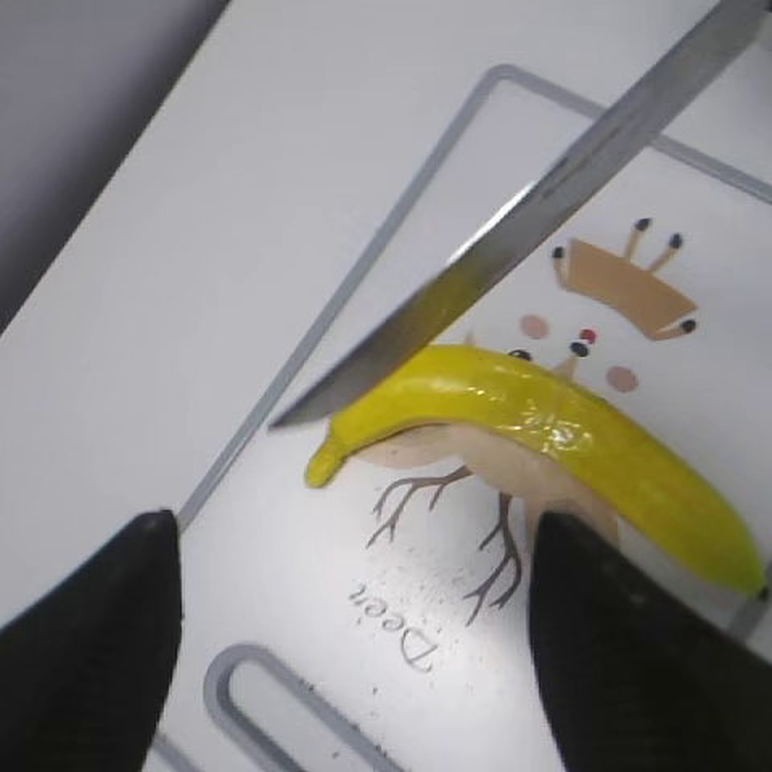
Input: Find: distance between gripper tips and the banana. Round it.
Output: around 8 inches
